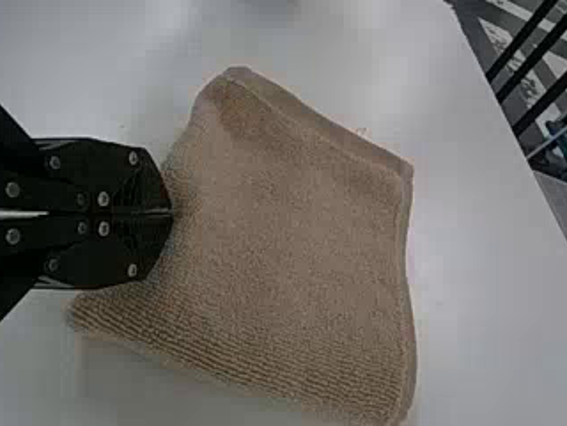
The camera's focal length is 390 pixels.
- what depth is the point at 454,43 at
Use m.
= 0.666
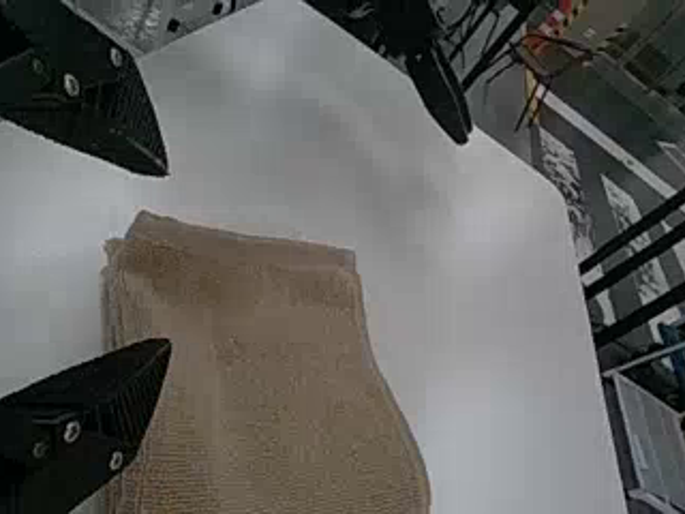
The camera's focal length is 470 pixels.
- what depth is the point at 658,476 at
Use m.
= 1.729
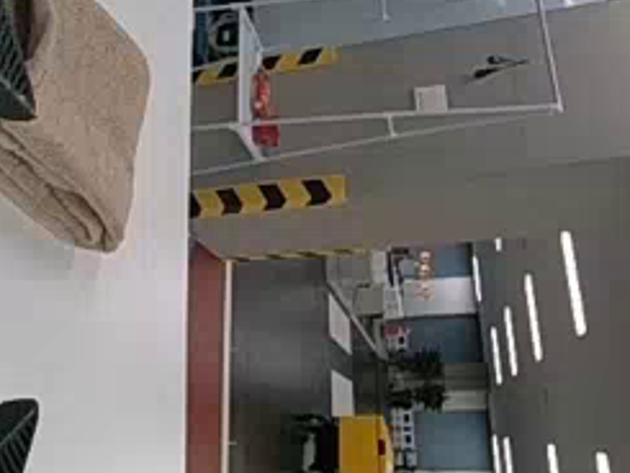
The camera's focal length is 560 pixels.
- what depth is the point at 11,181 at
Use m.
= 0.332
